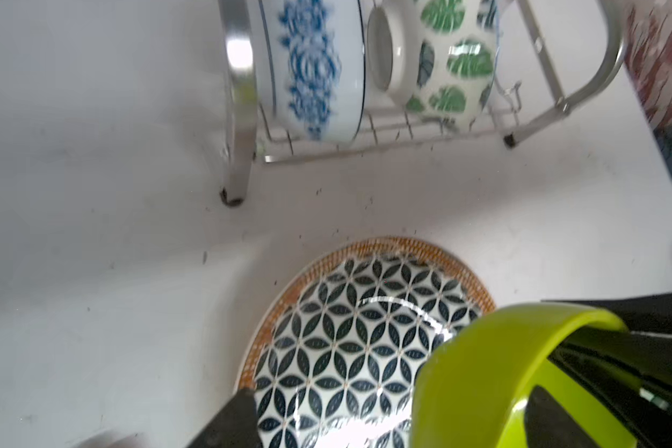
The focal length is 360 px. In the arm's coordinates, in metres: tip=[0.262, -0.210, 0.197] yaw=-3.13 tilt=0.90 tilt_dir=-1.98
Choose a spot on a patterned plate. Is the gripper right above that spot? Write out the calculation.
Patterned plate: at (385, 299)
Spot straight below the gripper: (270, 364)
Gap right in the image ≈ 0.084 m
Gap up in the image ≈ 0.039 m
Image right, in the arm's axes = (cos(yaw), sin(yaw)) = (cos(-3.13), sin(-3.13)) = (-1.000, -0.012)
Image up, in the arm's axes = (-sin(yaw), cos(yaw)) = (0.012, -1.000)
Move = gap right · image right + gap up · image up = 0.084 · (-1.000, -0.012) + 0.039 · (0.012, -1.000) = (-0.084, -0.040) m
Goal = tip + move = (0.262, -0.210) + (-0.084, -0.040) = (0.178, -0.250) m
Distance to move = √((-0.084)² + (-0.040)²) = 0.093 m
Lined up (within 0.02 m)? 0.093 ≥ 0.02, so no
